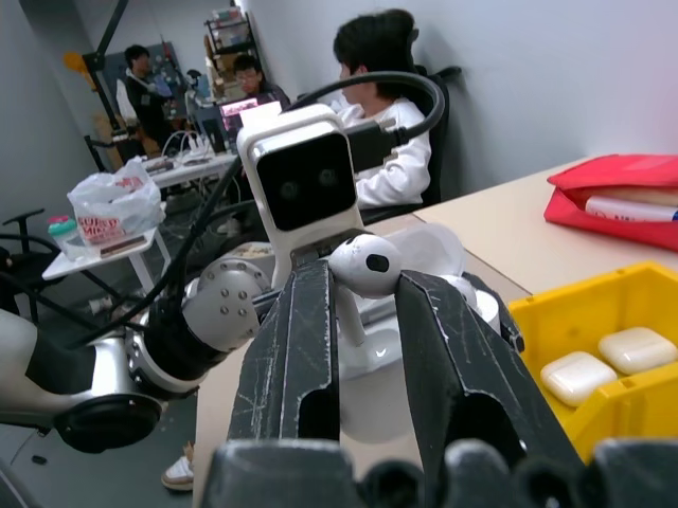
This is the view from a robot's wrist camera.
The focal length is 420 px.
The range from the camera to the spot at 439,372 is 2.6 inches.
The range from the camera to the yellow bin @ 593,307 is 14.1 inches.
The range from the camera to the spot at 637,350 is 13.1 inches.
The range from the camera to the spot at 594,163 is 25.7 inches.
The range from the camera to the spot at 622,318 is 14.4 inches.
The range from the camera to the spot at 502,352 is 2.6 inches.
